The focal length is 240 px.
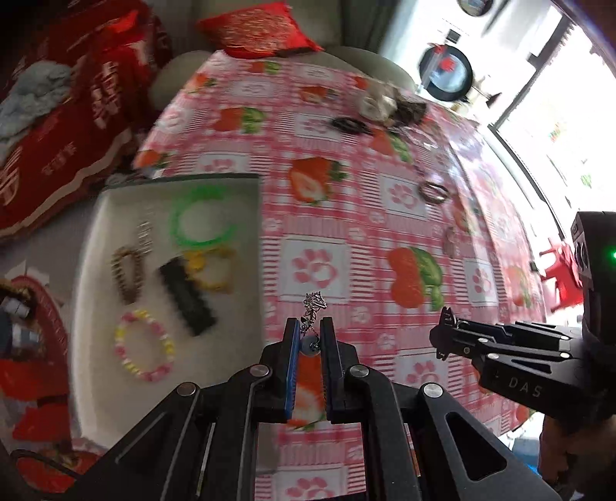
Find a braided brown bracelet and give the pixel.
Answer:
(127,274)

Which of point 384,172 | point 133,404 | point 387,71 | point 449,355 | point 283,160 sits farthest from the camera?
point 387,71

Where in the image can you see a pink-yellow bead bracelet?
(143, 355)

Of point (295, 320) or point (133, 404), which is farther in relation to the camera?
point (133, 404)

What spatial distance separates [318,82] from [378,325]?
49.9 centimetres

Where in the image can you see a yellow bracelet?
[212, 272]

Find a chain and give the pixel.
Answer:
(314, 308)

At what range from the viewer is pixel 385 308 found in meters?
0.246

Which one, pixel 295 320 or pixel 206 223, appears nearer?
pixel 295 320

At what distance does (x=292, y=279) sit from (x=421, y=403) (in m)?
0.188

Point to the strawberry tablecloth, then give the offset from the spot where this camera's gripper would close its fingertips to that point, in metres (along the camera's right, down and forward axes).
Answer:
[385,239], offset (0.091, -0.064, 0.148)

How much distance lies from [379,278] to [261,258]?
130mm

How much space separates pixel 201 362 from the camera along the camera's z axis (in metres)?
0.187

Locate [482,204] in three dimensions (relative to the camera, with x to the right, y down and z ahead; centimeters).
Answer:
(32.8, -11.4, 35.7)

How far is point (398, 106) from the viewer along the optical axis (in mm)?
377

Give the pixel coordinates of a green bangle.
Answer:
(202,220)

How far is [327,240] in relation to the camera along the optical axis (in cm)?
26.3

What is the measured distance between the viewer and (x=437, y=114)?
0.467 m

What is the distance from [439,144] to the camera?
1.313 feet

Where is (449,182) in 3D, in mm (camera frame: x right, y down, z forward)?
(248, -146, 355)

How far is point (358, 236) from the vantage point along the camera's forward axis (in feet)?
0.892

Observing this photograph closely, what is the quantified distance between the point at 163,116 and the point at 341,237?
350 millimetres

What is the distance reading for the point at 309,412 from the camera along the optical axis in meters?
0.194
